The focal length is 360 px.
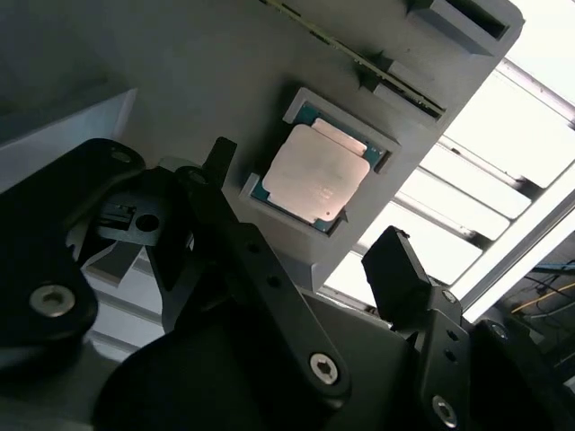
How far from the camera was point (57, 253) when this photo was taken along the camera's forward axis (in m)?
0.063

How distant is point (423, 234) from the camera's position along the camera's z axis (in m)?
0.215

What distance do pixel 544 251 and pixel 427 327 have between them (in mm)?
177

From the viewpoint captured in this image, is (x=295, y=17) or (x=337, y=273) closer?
(x=295, y=17)

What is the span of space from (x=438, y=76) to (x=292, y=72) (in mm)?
69

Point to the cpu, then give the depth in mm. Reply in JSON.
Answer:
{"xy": [316, 173], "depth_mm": 173}

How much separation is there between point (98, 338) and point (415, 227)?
0.778 ft

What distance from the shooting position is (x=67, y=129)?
0.127m

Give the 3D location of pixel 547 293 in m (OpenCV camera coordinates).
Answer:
(0.952, 0.290, 1.280)

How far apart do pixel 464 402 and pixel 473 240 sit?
0.169 metres

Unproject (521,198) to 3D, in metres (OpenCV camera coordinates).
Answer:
(0.136, -0.009, 0.203)

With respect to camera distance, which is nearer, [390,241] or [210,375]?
[210,375]

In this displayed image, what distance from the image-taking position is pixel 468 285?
0.763 ft

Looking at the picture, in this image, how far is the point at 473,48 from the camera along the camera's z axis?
0.485 feet

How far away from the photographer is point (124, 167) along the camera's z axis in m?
0.094

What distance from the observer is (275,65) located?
0.165 metres

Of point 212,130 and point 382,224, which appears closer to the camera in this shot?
point 212,130

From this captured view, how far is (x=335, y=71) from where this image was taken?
165 mm
